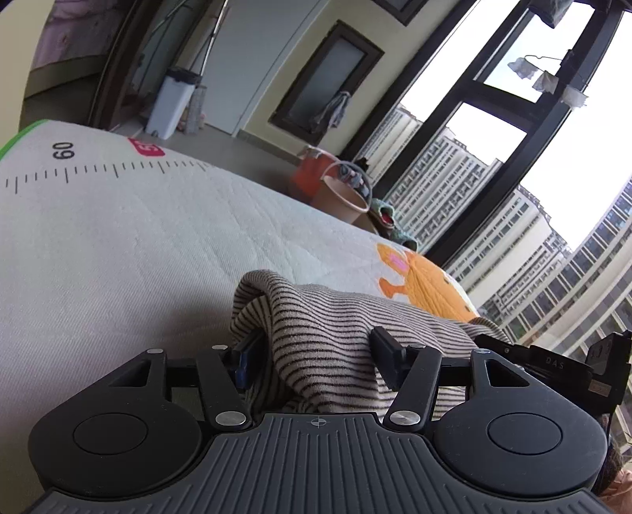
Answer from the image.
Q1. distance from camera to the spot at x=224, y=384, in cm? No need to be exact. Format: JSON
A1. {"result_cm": 8}

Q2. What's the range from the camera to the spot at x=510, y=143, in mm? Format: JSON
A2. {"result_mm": 1072}

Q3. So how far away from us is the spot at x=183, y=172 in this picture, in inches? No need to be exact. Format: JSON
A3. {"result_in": 11}

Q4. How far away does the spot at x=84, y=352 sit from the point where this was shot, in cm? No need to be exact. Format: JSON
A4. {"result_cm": 11}

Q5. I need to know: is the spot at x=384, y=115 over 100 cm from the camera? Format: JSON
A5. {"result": true}

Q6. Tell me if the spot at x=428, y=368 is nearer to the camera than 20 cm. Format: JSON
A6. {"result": true}

